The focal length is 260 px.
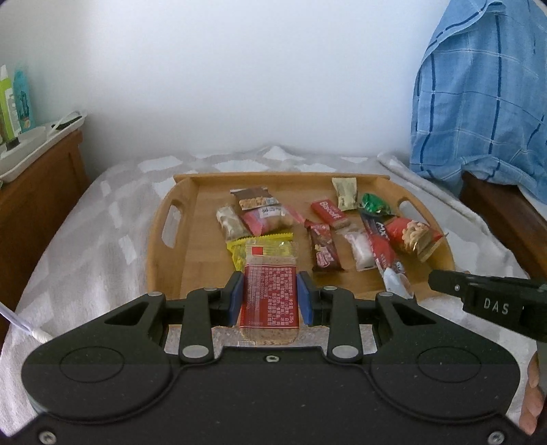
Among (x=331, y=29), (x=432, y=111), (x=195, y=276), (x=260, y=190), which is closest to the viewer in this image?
(x=195, y=276)

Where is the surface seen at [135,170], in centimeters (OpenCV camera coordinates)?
(-28.8, -9.5, 47.8)

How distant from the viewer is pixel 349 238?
0.969ft

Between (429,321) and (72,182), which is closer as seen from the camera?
(429,321)

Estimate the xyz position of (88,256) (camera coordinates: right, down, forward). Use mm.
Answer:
(-250, 55, 279)

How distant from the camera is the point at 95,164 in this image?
54.8cm

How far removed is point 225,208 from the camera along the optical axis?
0.328 metres

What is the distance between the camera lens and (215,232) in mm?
314

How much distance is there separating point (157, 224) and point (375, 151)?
0.575 meters

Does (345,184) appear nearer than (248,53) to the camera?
Yes

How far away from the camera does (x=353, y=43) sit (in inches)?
17.96

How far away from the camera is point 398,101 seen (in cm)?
54.4

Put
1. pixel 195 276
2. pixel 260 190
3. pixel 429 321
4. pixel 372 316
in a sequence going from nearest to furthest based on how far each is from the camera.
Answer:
pixel 429 321
pixel 372 316
pixel 195 276
pixel 260 190

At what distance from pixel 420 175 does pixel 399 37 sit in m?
0.347

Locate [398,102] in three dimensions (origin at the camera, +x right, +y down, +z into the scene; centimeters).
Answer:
(32.0, -28.8, 54.5)

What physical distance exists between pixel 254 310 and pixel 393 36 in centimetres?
63.3

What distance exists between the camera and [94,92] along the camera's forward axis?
442mm

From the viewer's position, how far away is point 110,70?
16.61 inches

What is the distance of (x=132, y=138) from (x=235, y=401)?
63.2 centimetres

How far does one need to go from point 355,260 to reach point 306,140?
398 mm

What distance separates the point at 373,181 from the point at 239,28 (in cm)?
41.0

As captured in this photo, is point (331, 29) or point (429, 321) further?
point (331, 29)

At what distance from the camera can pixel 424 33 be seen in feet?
1.377
